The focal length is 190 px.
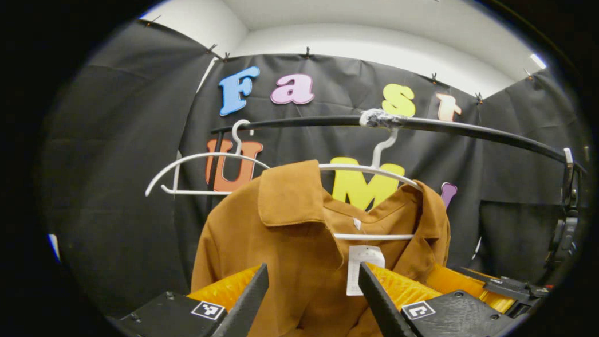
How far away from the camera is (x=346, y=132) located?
0.807 m

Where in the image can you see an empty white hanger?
(212, 155)

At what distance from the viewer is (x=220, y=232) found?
0.180 m

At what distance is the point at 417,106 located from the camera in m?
0.719

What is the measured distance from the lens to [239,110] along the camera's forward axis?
91.4 cm

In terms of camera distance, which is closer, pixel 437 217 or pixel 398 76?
pixel 437 217

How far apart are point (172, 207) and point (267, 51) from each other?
3.935ft

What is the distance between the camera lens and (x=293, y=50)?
930 mm

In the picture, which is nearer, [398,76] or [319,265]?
[319,265]

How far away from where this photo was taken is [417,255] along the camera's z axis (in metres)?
0.163

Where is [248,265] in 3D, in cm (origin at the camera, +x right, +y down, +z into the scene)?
(-6.0, 11.9, 17.2)

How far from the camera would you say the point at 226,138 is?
2.910 feet

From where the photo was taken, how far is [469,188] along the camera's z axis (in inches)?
23.88

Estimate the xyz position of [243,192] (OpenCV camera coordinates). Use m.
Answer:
(-0.063, 0.029, 0.196)

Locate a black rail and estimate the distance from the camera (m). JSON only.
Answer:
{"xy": [467, 128], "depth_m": 0.137}

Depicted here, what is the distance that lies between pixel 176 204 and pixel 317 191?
0.952 m

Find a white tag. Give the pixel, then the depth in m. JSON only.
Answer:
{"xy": [366, 254], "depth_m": 0.186}

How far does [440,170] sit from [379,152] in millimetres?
747

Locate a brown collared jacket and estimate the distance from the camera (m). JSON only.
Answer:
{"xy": [300, 246], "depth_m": 0.182}

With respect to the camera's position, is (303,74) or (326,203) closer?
(326,203)

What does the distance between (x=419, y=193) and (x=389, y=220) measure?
0.197 feet
